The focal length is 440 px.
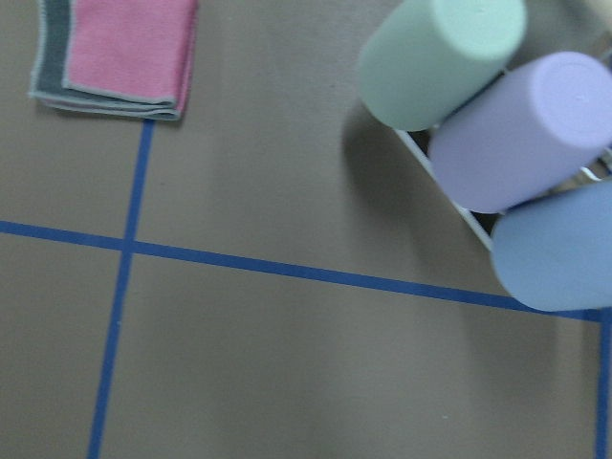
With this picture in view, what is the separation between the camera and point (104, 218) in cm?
38.3

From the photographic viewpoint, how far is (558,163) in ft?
0.753

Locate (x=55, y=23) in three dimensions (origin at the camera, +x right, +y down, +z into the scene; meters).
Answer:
(-0.226, -0.185, 0.397)

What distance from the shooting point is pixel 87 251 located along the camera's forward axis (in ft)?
1.251

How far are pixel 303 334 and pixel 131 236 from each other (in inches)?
6.75

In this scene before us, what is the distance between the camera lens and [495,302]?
384mm

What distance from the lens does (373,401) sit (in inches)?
14.51

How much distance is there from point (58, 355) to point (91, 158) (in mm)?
170

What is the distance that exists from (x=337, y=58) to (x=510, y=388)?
0.325 meters

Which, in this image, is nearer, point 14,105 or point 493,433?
point 493,433

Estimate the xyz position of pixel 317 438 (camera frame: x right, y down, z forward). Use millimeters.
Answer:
(10, 175, 366)

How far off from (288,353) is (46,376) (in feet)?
0.665

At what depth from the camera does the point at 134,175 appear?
0.391m

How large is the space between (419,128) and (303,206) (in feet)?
0.402

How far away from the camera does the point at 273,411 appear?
368mm

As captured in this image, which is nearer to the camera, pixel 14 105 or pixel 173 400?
pixel 173 400

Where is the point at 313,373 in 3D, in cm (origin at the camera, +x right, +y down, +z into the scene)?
(0.6, 12.2, 37.1)

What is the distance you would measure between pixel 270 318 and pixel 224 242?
3.00 inches

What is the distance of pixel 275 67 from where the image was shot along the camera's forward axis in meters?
0.402

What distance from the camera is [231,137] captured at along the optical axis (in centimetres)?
39.0

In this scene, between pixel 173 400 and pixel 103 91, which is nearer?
pixel 173 400
